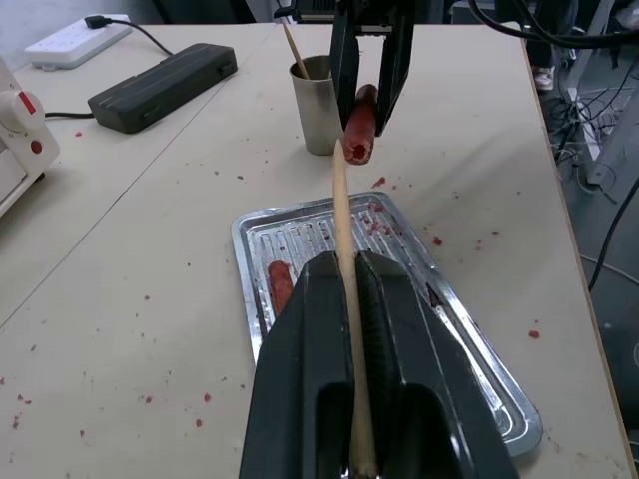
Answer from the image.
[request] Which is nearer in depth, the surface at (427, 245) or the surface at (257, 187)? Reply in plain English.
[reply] Weighing the surface at (427, 245) against the surface at (257, 187) for camera distance, the nearer is the surface at (427, 245).
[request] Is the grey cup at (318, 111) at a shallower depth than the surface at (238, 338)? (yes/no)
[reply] No
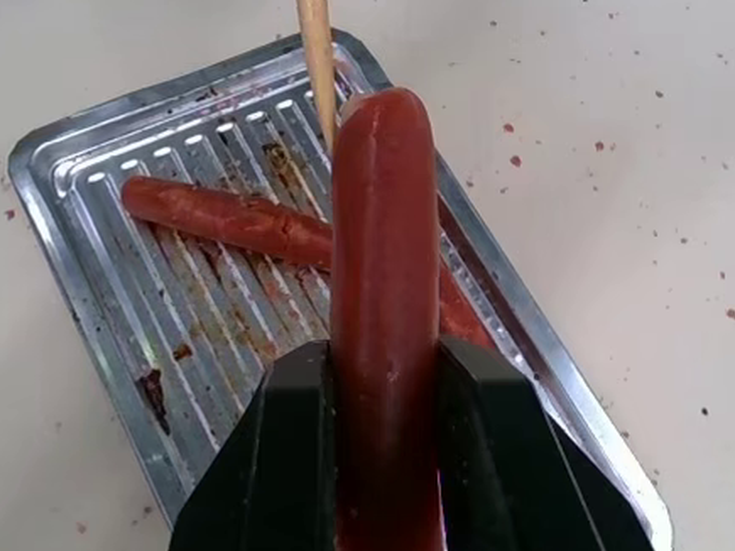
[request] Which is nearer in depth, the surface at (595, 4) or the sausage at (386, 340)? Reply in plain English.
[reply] Weighing the surface at (595, 4) against the sausage at (386, 340) for camera distance, the nearer is the sausage at (386, 340).
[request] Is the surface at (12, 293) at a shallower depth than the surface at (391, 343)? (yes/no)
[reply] No
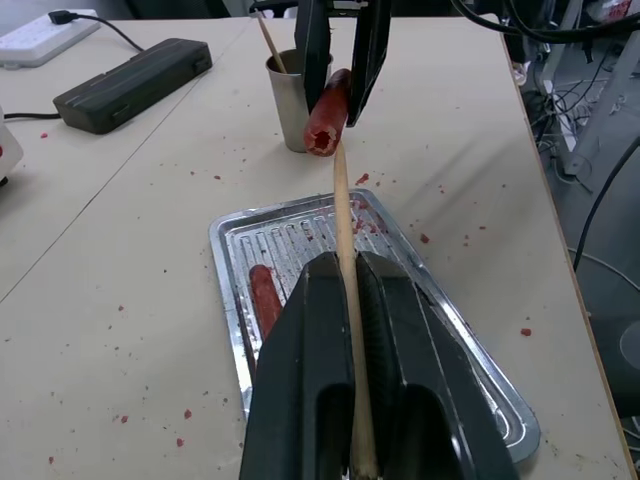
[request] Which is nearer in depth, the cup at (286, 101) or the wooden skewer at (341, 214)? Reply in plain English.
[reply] Weighing the cup at (286, 101) against the wooden skewer at (341, 214) for camera distance, the nearer is the wooden skewer.
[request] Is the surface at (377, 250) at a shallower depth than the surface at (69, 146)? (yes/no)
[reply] Yes
